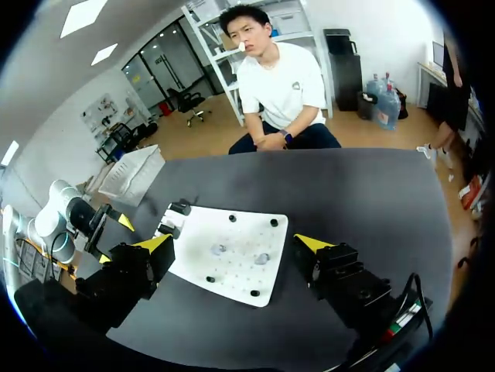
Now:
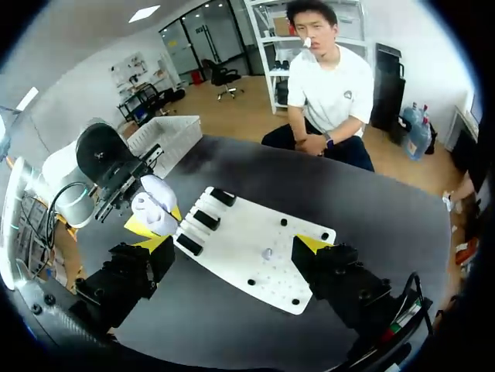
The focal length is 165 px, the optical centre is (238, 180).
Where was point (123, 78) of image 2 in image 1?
[96, 122]
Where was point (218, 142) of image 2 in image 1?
[179, 164]
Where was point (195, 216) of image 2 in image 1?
[159, 230]
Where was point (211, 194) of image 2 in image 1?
[170, 208]
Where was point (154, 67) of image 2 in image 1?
[123, 106]
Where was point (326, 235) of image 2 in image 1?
[274, 221]
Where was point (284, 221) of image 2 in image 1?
[232, 217]
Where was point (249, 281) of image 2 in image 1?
[207, 278]
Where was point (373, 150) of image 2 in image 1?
[347, 133]
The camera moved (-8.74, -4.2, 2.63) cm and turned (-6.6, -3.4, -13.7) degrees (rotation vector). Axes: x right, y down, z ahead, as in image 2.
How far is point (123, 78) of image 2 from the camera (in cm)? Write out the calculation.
Same point in image 1: (96, 122)
Lens distortion: too large to triangulate
Depth ≈ 248.6 cm
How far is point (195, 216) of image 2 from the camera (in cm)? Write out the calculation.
Same point in image 1: (159, 230)
Lens distortion: too large to triangulate
Depth ≈ 31.7 cm
